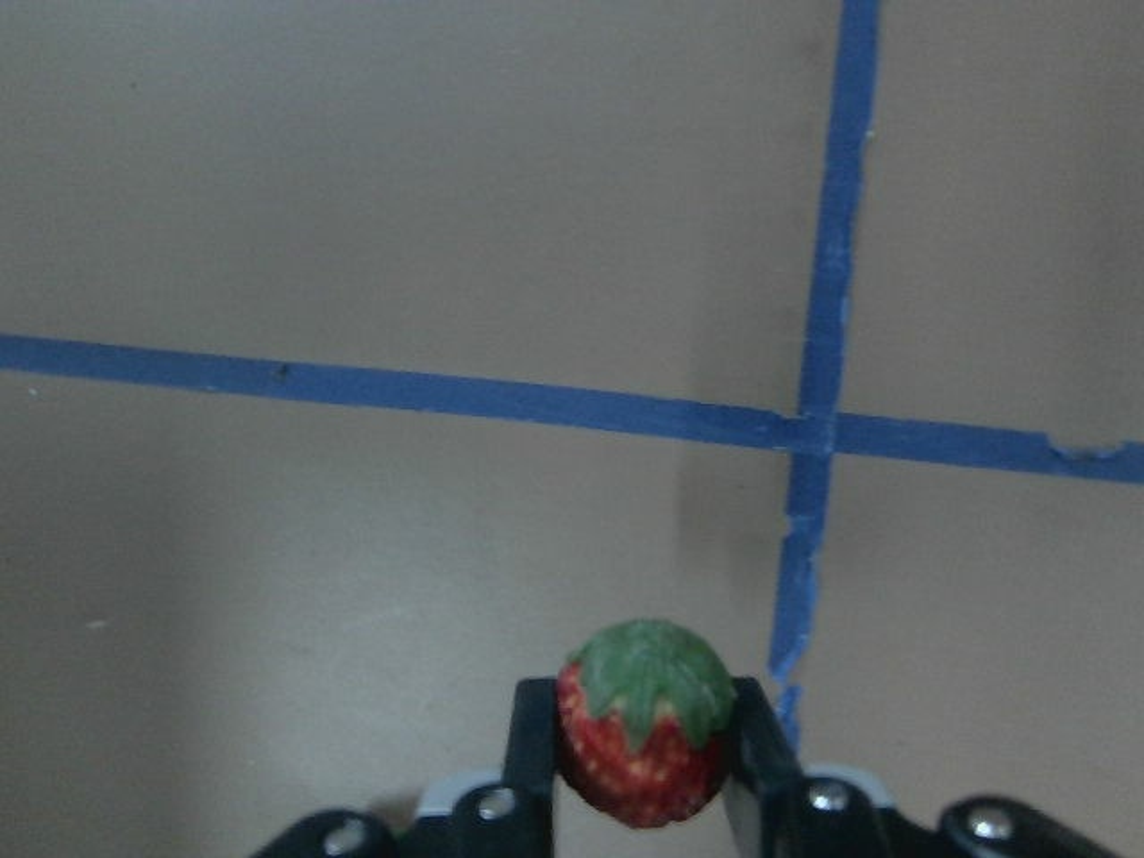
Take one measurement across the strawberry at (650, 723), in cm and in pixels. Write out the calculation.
True size ≈ 2.7 cm
Opposite edges: (560, 723), (726, 723)
Apparent size = 726 − 560 = 166 px
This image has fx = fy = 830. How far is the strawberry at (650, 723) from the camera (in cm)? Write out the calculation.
Distance from the camera = focal length × true size / apparent size = 830 × 2.7 / 166 = 13.5 cm
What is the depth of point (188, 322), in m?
0.22
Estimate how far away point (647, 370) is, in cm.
20.7
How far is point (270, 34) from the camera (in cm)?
21.6
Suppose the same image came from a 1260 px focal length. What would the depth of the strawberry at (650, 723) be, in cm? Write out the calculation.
Distance from the camera = focal length × true size / apparent size = 1260 × 2.7 / 166 = 20.5 cm
